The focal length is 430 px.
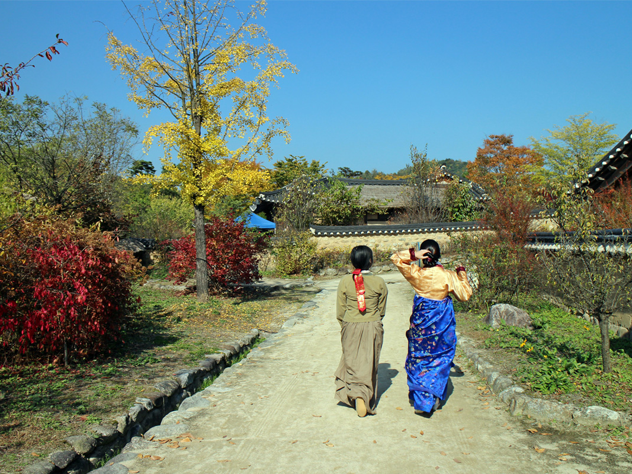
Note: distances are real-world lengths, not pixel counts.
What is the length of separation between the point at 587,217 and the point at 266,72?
8021 millimetres

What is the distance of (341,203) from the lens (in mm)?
22202

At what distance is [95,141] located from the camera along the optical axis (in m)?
16.9

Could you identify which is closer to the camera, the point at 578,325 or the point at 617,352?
the point at 617,352

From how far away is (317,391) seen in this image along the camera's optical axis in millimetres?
5411

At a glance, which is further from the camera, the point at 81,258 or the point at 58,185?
the point at 58,185

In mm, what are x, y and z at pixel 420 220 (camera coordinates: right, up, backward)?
(5664, 911, -23560)

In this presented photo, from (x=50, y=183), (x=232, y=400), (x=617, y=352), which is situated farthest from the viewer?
(x=50, y=183)

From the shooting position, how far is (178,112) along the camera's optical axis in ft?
33.6

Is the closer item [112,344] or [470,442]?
[470,442]

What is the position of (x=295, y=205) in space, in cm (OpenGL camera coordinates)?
(-91, 140, -1952)

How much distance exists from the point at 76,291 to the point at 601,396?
20.6ft

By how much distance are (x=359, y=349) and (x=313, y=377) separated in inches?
59.6

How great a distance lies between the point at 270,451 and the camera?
3918 mm

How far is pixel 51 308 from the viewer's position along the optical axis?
17.6 feet

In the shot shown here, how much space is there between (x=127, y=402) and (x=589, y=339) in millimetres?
6717

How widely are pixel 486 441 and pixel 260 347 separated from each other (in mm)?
4360

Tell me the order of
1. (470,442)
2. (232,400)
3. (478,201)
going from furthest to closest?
(478,201) > (232,400) > (470,442)

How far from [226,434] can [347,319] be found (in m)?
1.71

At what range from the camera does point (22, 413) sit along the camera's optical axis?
422 cm

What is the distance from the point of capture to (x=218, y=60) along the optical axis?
10266 millimetres

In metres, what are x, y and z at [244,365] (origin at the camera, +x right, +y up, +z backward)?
(-1.08, -1.94, -6.55)

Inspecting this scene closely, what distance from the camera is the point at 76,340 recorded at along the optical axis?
5636 mm
